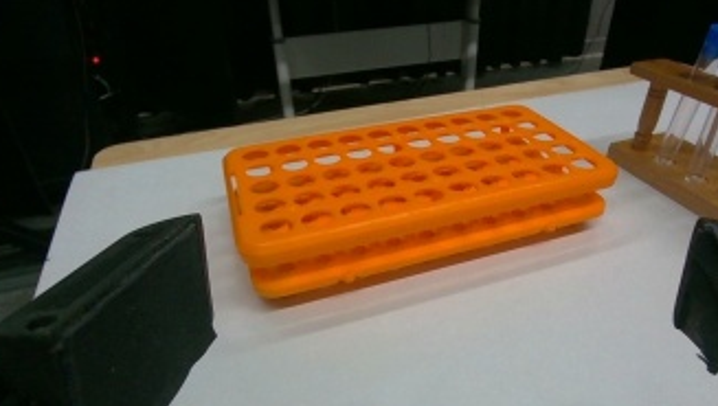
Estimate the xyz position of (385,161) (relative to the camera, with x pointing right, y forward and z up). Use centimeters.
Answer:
(1.8, 32.1, 2.8)

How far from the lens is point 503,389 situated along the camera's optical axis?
0.222 meters

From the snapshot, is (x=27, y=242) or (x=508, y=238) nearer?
(x=508, y=238)

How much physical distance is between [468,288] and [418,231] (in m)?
0.048

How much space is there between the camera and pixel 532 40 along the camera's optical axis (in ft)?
8.280

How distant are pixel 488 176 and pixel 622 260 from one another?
103mm

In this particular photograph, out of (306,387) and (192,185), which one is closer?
(306,387)

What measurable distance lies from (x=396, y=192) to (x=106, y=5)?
1.941 metres

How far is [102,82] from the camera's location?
1779mm

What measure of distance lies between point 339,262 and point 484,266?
0.308 ft

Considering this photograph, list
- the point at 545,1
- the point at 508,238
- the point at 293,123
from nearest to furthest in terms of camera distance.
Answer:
1. the point at 508,238
2. the point at 293,123
3. the point at 545,1

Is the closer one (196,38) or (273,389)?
(273,389)

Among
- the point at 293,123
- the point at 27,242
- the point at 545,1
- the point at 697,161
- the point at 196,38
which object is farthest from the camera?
the point at 545,1

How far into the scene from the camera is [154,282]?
0.075 m

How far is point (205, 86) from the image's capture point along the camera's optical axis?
5.727 ft

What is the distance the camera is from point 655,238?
1.021ft

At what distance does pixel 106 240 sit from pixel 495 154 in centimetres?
27.5

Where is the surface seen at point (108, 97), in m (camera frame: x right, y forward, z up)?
(-0.830, 1.666, 0.350)

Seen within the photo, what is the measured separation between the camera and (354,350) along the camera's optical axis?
0.248m

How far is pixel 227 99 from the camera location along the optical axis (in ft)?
5.629

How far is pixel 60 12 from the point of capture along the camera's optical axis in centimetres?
123.0

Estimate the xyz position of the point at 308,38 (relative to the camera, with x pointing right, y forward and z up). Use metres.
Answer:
(-0.179, 1.763, 0.595)

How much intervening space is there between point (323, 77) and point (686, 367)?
7.122 ft
